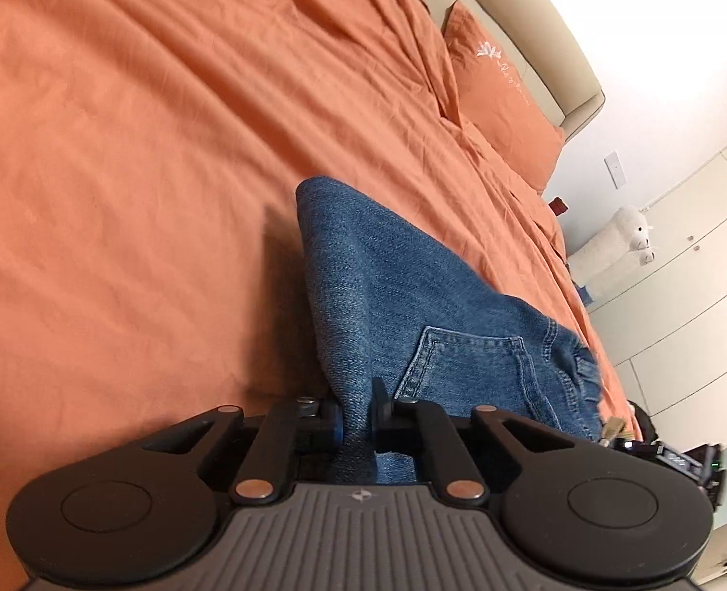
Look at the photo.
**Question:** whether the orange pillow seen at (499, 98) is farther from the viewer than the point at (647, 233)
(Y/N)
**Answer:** N

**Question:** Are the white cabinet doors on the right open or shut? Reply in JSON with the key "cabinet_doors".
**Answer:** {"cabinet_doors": "shut"}

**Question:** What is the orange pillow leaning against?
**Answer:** The beige headboard

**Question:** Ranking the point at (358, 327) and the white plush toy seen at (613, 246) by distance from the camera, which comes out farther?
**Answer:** the white plush toy seen at (613, 246)

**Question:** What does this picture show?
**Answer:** A black gripper is holding a piece of blue denim clothing over a bed with orange bedding, with a white plush toy and white cabinets in the background.

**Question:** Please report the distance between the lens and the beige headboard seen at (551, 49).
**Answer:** 96.3 centimetres

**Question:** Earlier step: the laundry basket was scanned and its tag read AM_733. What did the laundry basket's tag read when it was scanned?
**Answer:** AM_733

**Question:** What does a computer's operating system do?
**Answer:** It manages the computer's hardware and lets other programs run on it.

